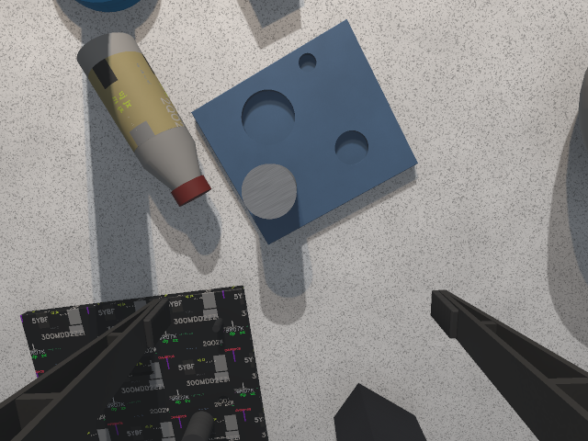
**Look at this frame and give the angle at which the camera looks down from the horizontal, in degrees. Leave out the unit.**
81

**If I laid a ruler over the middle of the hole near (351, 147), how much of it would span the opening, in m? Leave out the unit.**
0.028

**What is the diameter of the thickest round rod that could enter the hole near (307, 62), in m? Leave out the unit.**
0.014

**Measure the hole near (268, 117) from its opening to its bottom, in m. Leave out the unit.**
0.006

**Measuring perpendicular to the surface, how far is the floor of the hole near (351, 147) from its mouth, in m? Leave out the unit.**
0.006

